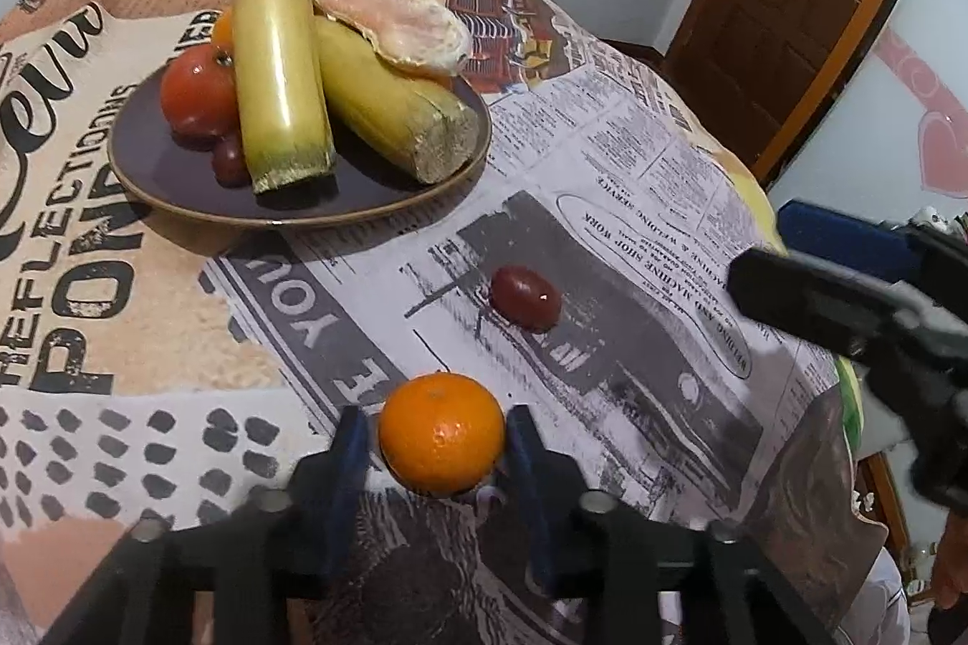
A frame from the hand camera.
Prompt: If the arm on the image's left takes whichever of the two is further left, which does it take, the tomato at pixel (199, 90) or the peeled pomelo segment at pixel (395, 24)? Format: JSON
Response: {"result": "the tomato"}

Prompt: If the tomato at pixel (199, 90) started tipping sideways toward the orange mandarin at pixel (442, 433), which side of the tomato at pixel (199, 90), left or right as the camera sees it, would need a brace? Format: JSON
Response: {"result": "right"}

